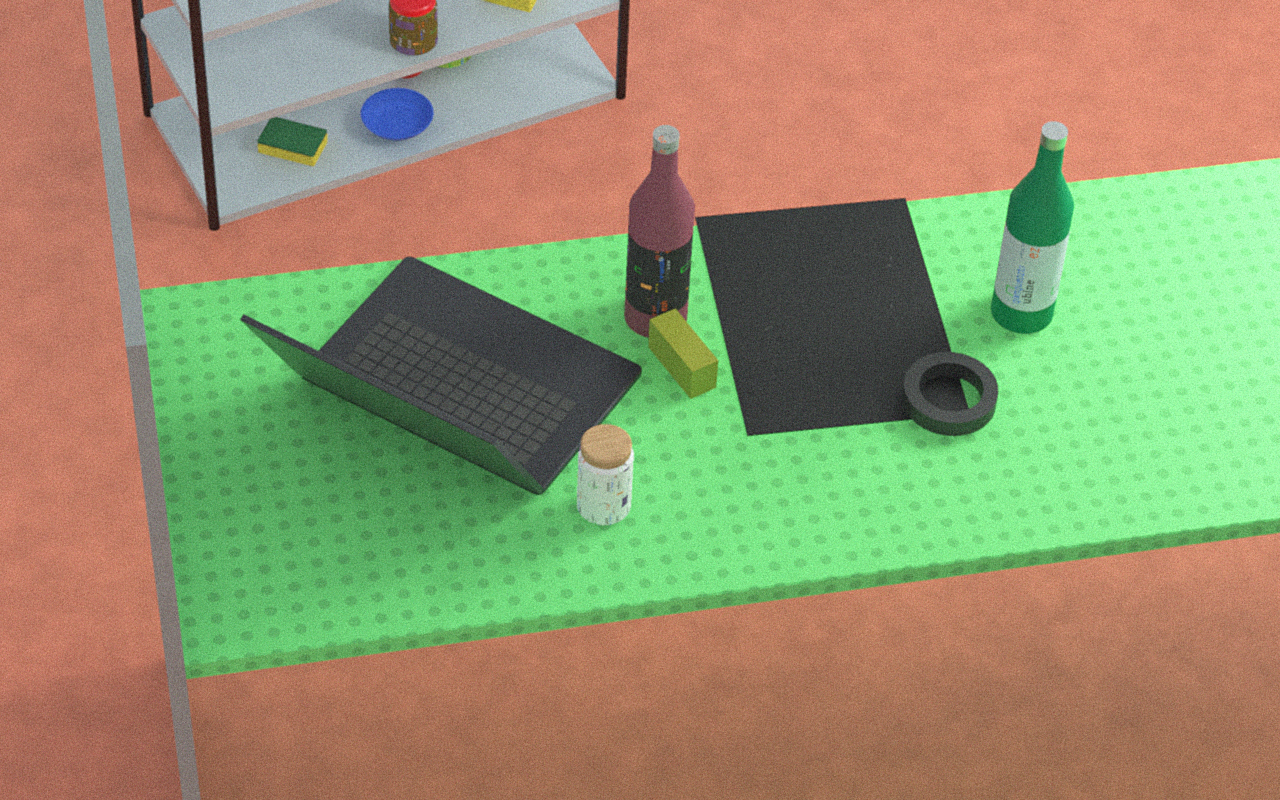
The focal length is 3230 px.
<question>which is deeper the jar located at x=605, y=474 or the surface at x=359, y=257</question>
<answer>the surface at x=359, y=257</answer>
<question>Find the distance between the block located at x=683, y=353 and the bottle located at x=659, y=238. Give it in m.</question>
<answer>about 0.14 metres</answer>
<question>how much farther is the surface at x=766, y=138 compared to the block located at x=683, y=353
Give it in m.</question>
<answer>about 1.39 metres</answer>
